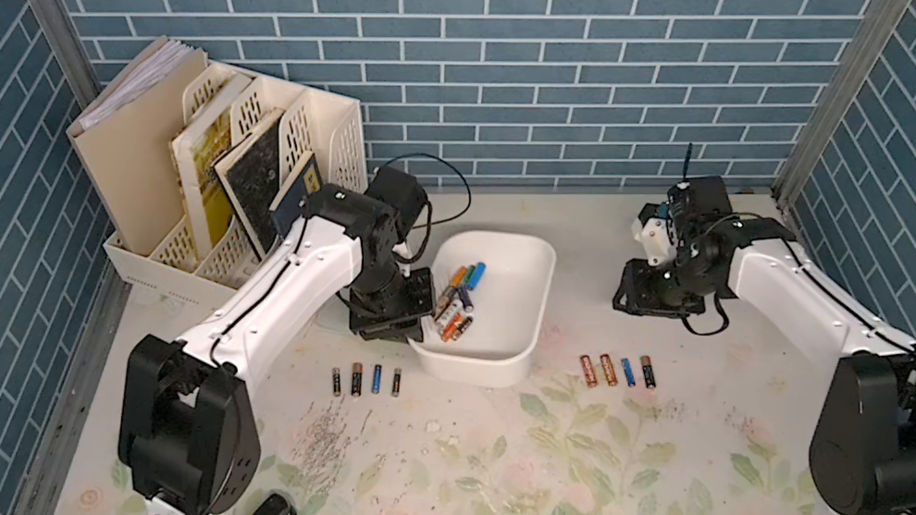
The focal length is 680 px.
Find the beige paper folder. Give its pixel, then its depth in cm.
(125, 137), 91.2 cm
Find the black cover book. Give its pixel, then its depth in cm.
(249, 174), 99.5 cm
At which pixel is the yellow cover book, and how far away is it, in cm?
(194, 152), 91.6 cm
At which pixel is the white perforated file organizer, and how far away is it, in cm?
(204, 244), 105.6 cm
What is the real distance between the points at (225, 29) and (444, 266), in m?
0.487
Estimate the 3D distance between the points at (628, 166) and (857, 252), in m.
0.387
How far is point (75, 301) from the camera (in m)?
1.077
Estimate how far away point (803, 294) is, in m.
0.592
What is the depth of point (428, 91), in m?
1.108
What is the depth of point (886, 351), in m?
0.519
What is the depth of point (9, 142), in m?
0.906
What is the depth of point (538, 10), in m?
0.999
